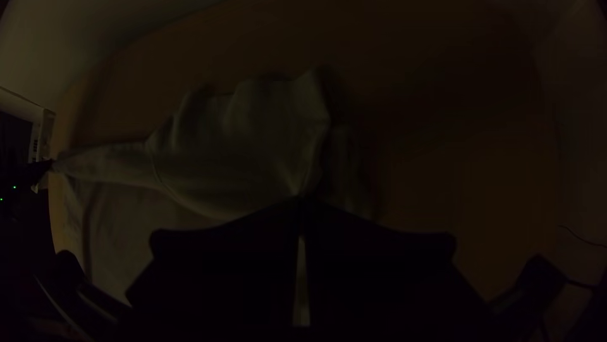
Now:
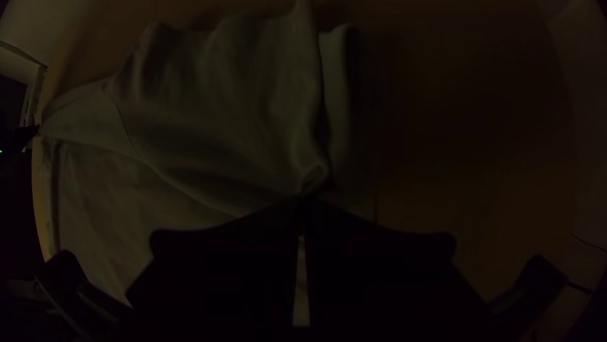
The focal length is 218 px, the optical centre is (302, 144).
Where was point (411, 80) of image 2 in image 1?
[388, 193]
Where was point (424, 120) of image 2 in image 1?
[396, 224]
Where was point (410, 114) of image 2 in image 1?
[384, 221]
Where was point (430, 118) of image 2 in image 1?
[401, 222]
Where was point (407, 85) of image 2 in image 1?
[383, 198]
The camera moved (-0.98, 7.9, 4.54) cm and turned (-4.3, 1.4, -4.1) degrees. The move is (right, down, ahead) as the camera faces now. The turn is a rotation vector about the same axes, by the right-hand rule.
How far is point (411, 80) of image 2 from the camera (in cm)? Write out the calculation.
Match in image 1: (388, 193)
Lens distortion: too large to triangulate
Depth ≈ 13.5 cm
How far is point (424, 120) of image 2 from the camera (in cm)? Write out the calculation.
Match in image 1: (396, 224)
Lens distortion: too large to triangulate
Depth ≈ 13.0 cm
